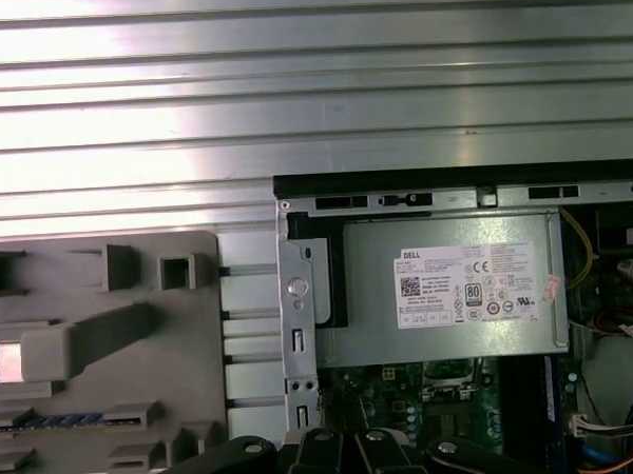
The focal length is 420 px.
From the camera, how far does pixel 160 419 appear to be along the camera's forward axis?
0.365 metres

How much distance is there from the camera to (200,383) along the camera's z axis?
0.368 meters

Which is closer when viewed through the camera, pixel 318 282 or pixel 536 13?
pixel 318 282

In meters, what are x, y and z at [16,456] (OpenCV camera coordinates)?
(-0.257, 0.188, 0.349)

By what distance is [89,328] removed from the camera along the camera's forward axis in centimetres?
26.1

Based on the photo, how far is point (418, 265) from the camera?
225 mm

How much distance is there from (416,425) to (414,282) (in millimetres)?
194

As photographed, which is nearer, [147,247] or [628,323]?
[628,323]

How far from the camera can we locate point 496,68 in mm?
395

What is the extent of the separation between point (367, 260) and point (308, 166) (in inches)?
7.19

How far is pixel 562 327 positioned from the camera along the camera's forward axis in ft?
0.739

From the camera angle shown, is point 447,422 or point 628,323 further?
point 447,422

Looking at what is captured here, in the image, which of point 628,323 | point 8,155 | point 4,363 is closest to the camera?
point 628,323

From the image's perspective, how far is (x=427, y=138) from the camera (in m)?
0.390

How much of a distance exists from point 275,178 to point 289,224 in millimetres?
24

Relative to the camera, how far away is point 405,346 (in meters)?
0.223

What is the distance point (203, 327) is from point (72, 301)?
0.119 metres

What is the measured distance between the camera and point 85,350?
0.252 metres

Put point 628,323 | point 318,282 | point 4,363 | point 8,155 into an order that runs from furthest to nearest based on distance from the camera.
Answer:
point 8,155 > point 4,363 > point 628,323 > point 318,282

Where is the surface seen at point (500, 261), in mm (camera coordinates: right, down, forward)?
(100, 13, 226)

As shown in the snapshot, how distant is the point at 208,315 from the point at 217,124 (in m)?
0.175

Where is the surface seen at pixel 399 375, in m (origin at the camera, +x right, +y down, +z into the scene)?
(0.072, 0.120, 0.360)

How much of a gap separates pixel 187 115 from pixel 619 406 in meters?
0.476
